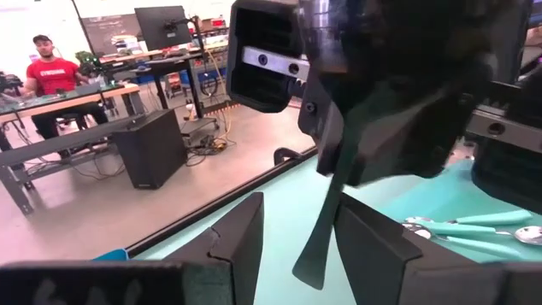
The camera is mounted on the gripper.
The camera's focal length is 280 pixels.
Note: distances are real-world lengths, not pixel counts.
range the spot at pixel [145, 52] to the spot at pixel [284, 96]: 142.2 inches
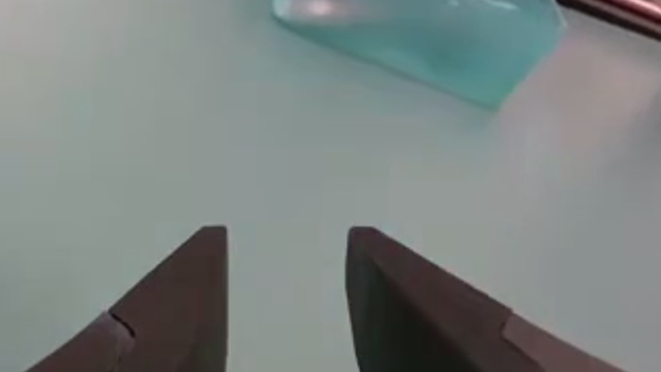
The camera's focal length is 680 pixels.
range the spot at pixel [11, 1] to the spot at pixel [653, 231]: 15.1 inches
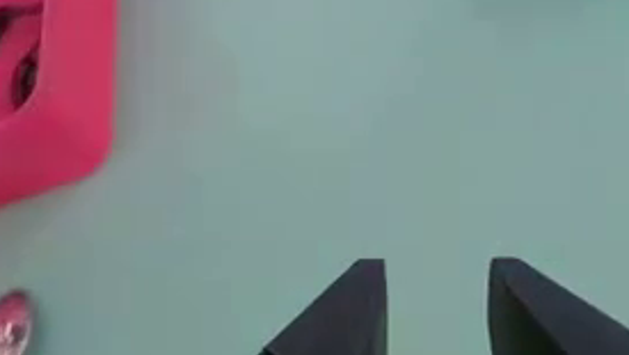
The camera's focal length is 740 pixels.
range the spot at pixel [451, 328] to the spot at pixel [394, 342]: 1.0 inches
